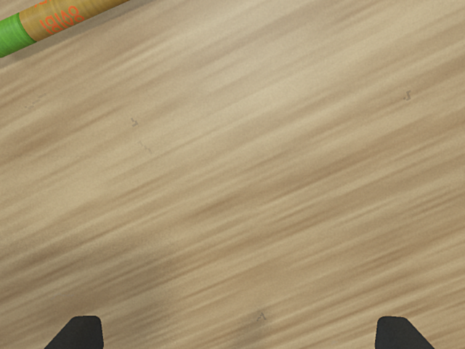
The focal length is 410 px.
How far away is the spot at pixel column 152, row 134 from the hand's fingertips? 7.7 cm
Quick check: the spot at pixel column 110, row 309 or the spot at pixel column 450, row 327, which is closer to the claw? The spot at pixel column 110, row 309
